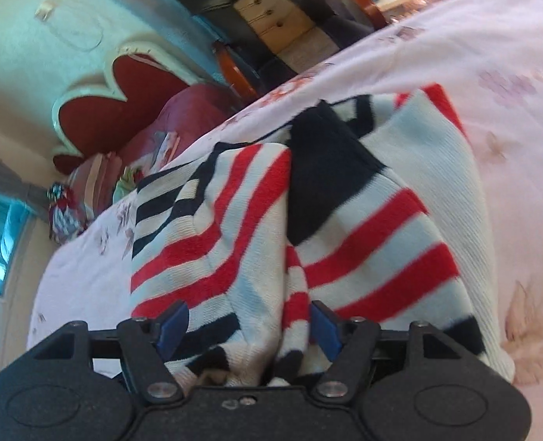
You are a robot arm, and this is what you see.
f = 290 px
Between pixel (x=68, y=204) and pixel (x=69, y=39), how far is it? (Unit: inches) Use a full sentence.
The actual distance between pixel (x=69, y=39) and pixel (x=68, y=204) is close to 39 inches.
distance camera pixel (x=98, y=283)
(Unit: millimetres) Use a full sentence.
Pixel (x=98, y=283) appears at a camera distance of 413 millimetres.
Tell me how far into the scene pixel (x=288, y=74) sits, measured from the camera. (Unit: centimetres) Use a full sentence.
Pixel (x=288, y=74) lies at roughly 95 centimetres from the camera.
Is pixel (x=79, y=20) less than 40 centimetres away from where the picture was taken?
no
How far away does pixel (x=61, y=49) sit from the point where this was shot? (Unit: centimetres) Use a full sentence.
Measured from the camera, pixel (x=61, y=49) is 114 centimetres away.
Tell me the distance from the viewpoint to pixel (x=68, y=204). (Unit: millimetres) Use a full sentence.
The distance from the camera to pixel (x=68, y=204) is 1411 millimetres.
